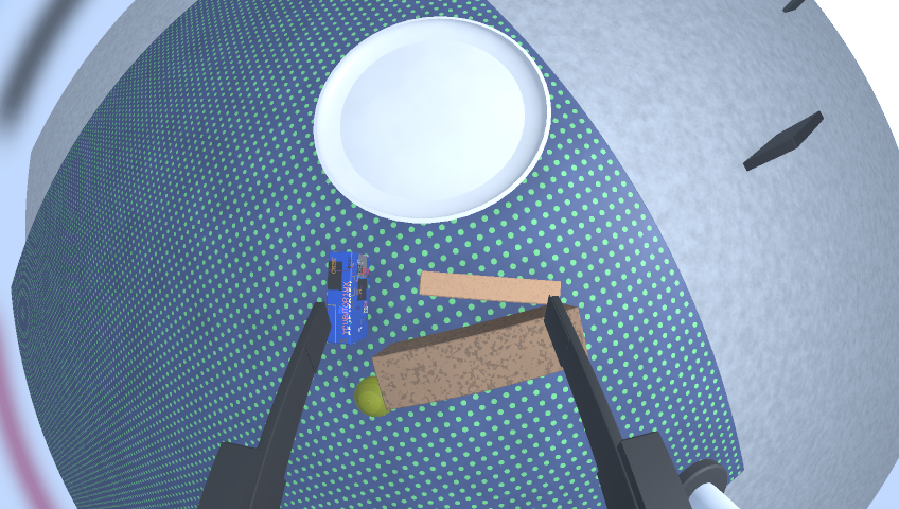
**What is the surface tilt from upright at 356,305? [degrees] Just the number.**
0

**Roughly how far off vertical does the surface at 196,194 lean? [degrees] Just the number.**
90

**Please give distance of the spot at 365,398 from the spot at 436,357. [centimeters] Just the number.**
8.8

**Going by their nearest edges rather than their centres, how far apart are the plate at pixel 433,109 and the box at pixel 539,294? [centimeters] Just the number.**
4.4

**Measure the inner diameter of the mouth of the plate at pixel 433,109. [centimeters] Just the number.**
23.7

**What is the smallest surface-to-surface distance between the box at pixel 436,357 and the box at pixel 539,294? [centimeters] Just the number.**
0.6

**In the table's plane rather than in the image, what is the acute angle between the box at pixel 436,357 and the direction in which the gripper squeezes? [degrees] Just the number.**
13

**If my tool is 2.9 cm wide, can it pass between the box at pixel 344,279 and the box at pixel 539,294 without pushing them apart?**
Yes

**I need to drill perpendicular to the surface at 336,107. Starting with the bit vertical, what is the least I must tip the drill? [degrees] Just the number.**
25

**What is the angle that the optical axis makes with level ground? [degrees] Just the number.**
83

